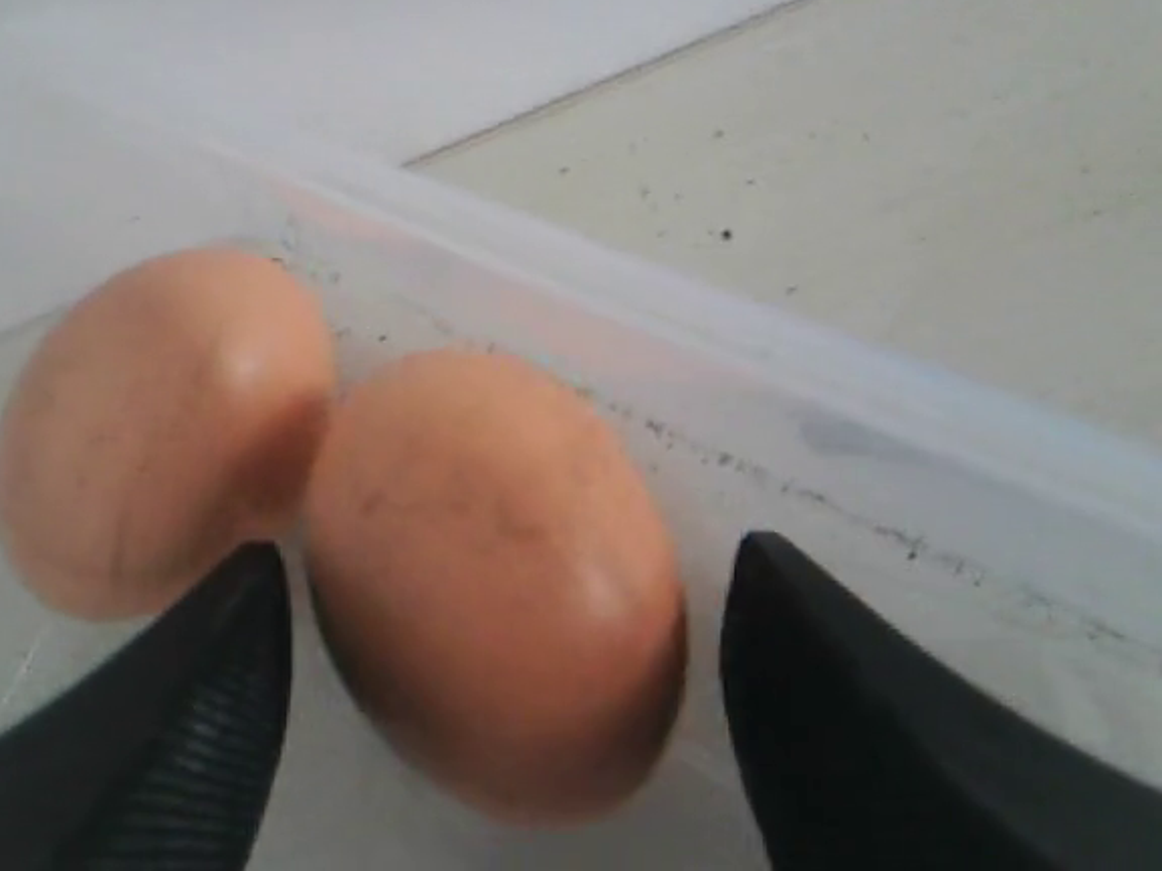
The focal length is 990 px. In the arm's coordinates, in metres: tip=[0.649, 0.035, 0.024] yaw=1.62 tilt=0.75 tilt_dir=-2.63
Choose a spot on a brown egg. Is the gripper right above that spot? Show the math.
Brown egg: at (497, 587)
Where the gripper would land: (508, 609)
Gap right in the picture ≈ 0.007 m
Gap up in the picture ≈ 0.001 m
Picture right, in the arm's axes = (cos(yaw), sin(yaw)) = (cos(1.62), sin(1.62)) = (-0.049, 0.999)
Picture up, in the arm's axes = (-sin(yaw), cos(yaw)) = (-0.999, -0.049)
Move = gap right · picture right + gap up · picture up = 0.007 · (-0.049, 0.999) + 0.001 · (-0.999, -0.049) = (-0.001, 0.007) m
Target = tip + move = (0.649, 0.035) + (-0.001, 0.007) = (0.648, 0.042) m
Length of the move = √((-0.001)² + 0.007²) = 0.007 m
Lined up (within 0.02 m)? 0.007 < 0.02, so yes
